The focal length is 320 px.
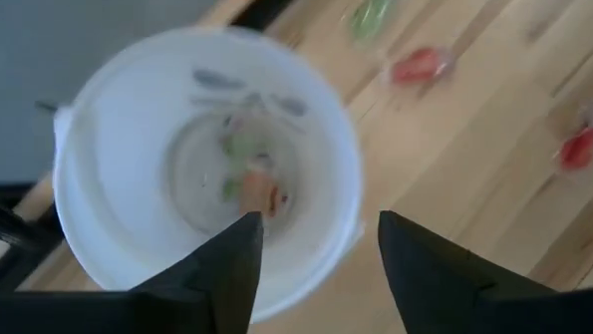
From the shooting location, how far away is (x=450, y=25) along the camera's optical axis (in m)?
0.289

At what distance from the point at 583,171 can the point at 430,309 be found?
0.321 meters

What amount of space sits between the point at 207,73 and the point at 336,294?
20.3 cm

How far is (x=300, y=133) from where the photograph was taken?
0.805ft

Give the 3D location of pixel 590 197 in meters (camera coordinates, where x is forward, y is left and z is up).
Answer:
(0.293, -0.269, -0.028)

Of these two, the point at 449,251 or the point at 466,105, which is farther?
the point at 466,105

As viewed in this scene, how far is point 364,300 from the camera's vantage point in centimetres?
27.5

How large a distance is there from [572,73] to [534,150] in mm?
81

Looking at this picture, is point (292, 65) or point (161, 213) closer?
point (292, 65)

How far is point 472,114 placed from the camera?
28.8 centimetres

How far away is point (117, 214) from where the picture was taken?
0.583ft

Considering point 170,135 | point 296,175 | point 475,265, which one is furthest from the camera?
point 296,175

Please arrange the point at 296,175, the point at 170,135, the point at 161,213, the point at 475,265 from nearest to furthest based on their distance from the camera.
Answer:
the point at 475,265 < the point at 161,213 < the point at 170,135 < the point at 296,175

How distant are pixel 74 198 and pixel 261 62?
0.116m

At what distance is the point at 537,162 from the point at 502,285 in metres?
0.294

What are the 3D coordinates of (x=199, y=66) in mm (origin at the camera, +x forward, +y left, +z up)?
(185, 55, 58)

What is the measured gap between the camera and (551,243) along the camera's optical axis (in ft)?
0.949

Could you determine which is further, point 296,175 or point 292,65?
point 296,175

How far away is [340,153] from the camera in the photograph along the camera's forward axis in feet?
0.577

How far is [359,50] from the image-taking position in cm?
28.1

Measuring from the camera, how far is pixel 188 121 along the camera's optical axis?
25.3 cm

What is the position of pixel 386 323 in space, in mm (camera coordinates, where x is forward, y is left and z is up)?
(276, -77, -135)

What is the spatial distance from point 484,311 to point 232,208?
0.228 m
